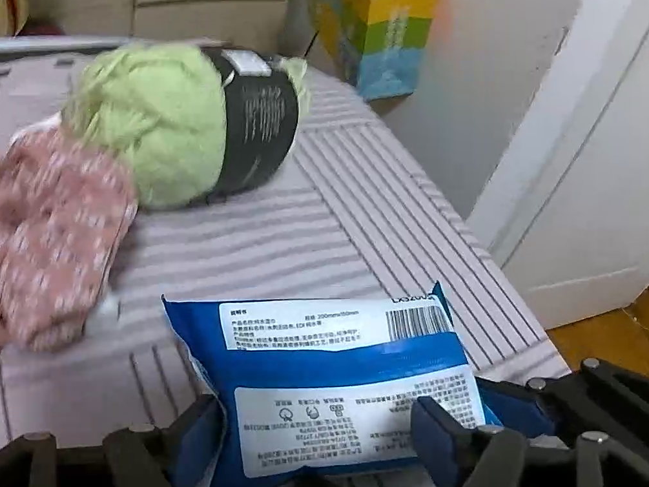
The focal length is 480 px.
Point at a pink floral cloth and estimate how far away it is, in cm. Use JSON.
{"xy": [34, 226], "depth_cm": 15.4}
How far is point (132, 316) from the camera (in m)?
0.196
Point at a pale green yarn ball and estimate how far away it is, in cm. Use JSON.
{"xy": [152, 103], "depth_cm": 18.2}
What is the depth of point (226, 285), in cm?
22.0
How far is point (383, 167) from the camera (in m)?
0.318
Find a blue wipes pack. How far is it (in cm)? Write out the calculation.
Location: (317, 386)
Edges: (327, 299), (336, 474)
Size in the image = sqrt((336 - 327)^2 + (474 - 299)^2) = 175 px
True size: about 6.2 cm
Depth = focal length * true size / size in the image = 480 * 6.2 / 175 = 17.0 cm
